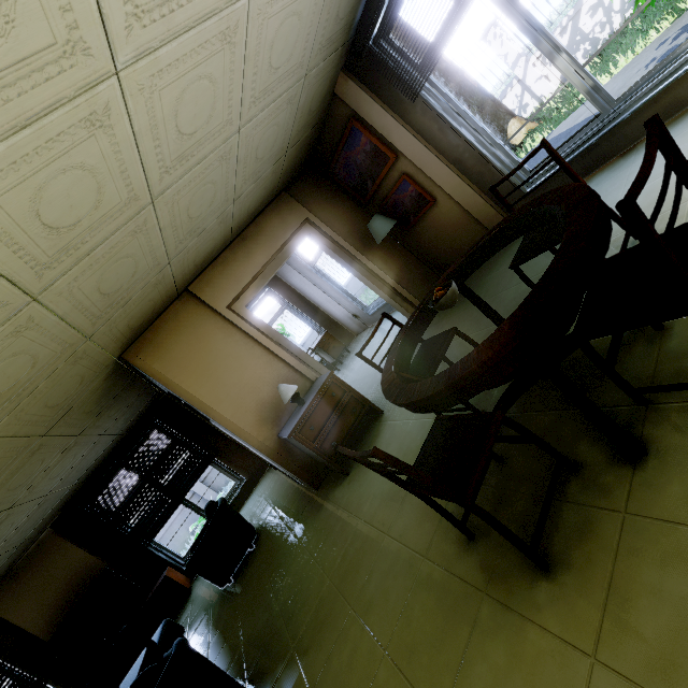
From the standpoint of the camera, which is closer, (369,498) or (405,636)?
(405,636)

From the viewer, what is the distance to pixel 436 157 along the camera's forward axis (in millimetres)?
4156

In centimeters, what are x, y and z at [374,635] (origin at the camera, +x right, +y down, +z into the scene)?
(18, 168, 198)

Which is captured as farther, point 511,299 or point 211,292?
point 211,292

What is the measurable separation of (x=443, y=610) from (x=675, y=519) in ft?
3.62

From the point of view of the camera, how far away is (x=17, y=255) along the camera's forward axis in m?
1.81

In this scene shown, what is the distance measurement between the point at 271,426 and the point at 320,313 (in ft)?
17.3

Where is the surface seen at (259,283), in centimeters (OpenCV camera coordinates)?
(-113, -82, 462)

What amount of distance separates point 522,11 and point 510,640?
4313 mm

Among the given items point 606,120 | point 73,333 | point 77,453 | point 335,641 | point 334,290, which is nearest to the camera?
point 335,641

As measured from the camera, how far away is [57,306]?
238 centimetres

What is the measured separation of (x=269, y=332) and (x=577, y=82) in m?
4.01

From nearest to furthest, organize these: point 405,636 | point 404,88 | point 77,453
point 405,636 → point 404,88 → point 77,453

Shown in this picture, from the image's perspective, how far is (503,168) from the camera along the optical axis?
12.8 ft

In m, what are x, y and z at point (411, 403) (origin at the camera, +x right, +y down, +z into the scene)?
(0.32, 0.28, 1.62)

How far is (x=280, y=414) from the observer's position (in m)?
4.32

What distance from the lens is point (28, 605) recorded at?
5930 millimetres

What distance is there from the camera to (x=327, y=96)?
13.6 ft

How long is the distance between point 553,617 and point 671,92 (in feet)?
12.6

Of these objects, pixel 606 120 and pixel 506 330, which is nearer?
pixel 506 330

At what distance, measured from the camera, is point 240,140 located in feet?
9.96

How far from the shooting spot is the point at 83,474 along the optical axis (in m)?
6.00

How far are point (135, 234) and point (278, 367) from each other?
7.49 ft
